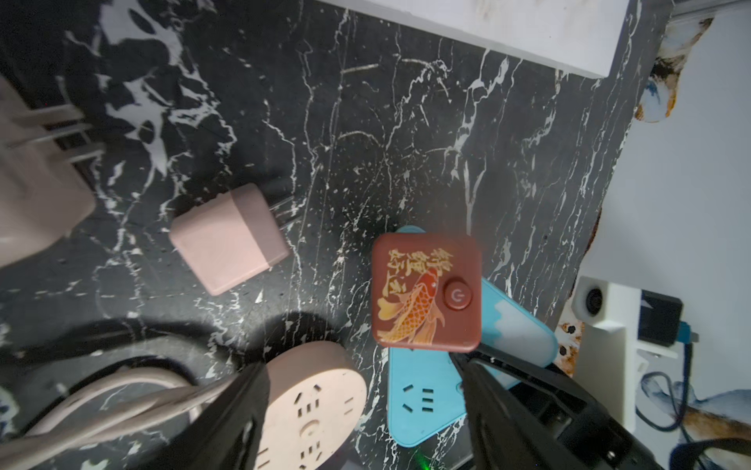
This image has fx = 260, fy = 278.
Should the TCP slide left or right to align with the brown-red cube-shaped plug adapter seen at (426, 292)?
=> right
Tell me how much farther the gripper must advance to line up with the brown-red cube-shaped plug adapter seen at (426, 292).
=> 4.0 cm
